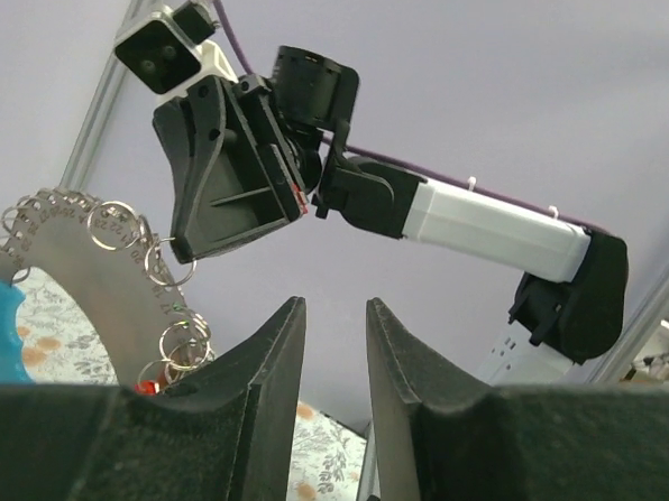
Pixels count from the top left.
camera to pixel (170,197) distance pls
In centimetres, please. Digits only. 84.8
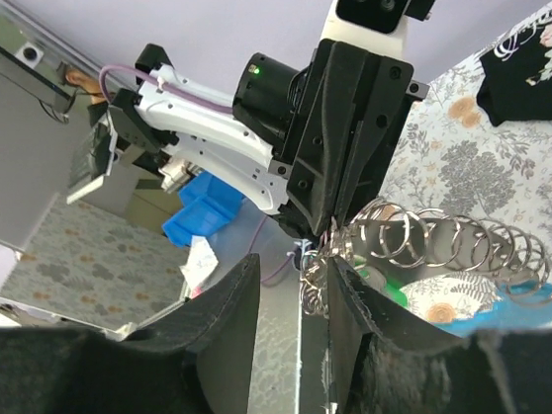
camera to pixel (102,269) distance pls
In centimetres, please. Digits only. 228.2
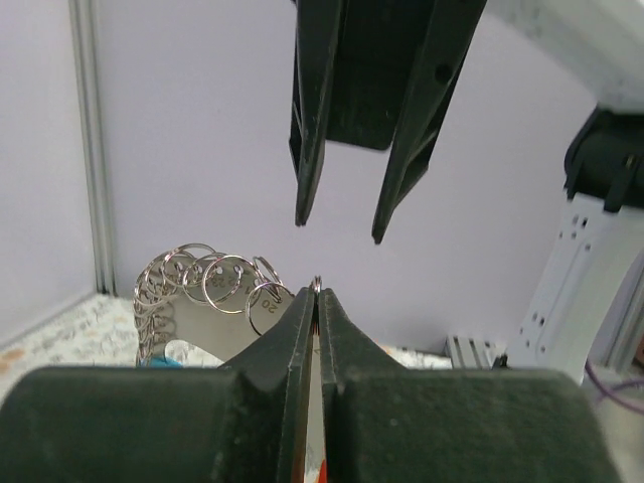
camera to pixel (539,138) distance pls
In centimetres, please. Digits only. 63.6
